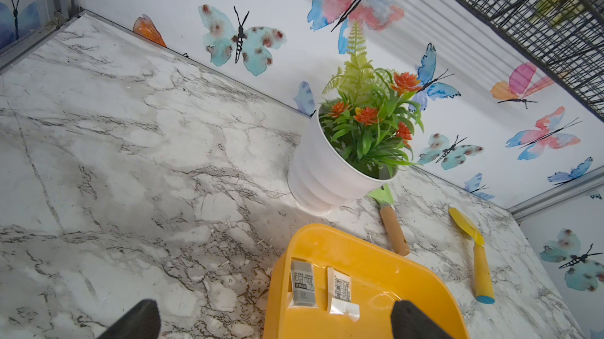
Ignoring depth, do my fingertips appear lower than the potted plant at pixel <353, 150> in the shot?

Yes.

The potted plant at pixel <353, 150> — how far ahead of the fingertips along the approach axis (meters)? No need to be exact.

Only counting the approach direction, the potted plant at pixel <353, 150> is forward of the fingertip plane by 0.21 meters.

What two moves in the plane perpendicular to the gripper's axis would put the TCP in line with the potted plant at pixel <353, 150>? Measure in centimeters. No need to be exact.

The sideways and vertical offset from the gripper's axis to the potted plant at pixel <353, 150> is 10 centimeters right and 2 centimeters down.

